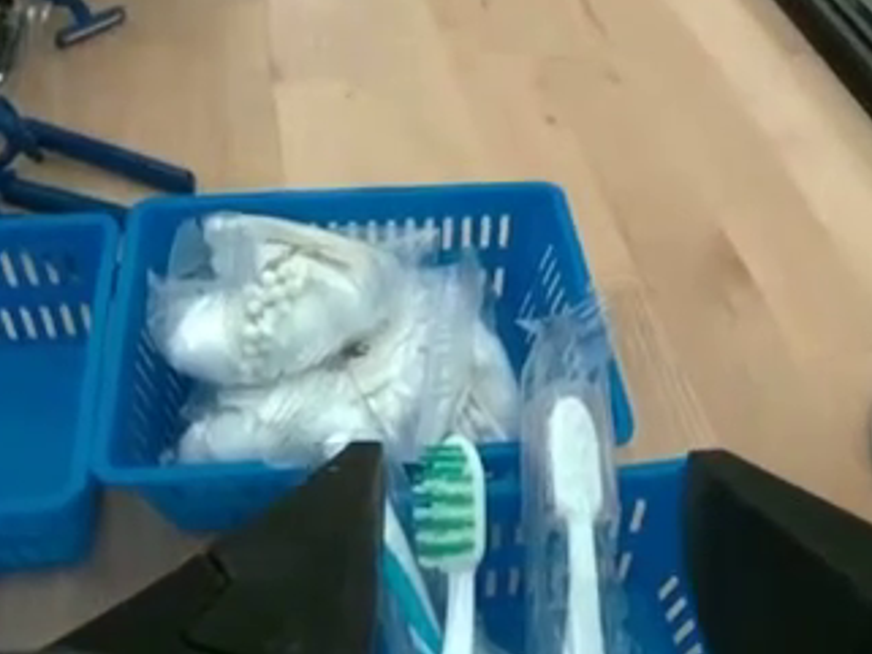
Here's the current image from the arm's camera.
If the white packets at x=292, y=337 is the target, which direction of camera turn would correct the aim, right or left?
left
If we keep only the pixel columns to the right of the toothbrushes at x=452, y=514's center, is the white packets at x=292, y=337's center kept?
no
